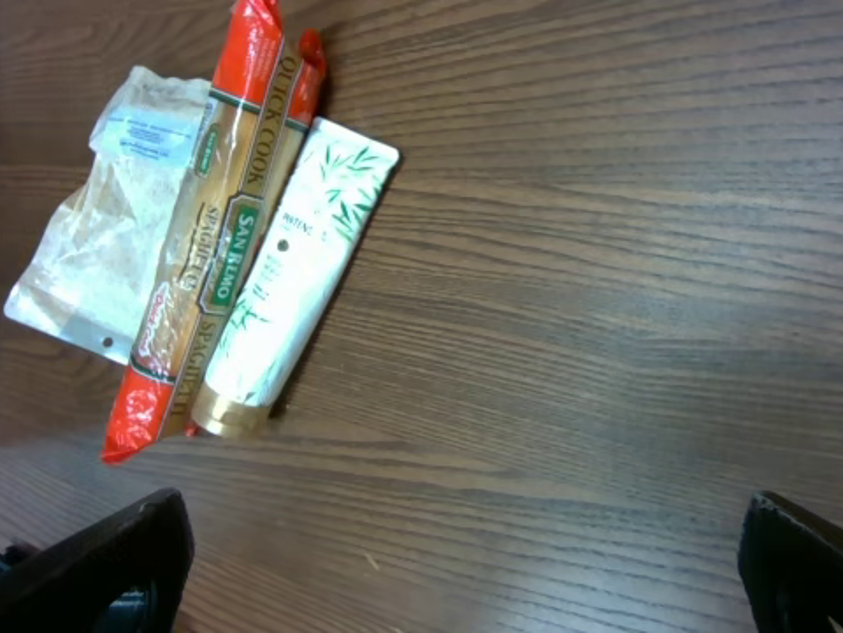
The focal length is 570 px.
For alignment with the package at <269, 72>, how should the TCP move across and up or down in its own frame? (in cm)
11.5 cm to the left, 6.2 cm up

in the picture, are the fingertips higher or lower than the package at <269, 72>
lower

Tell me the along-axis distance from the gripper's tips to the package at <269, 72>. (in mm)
about 290 mm

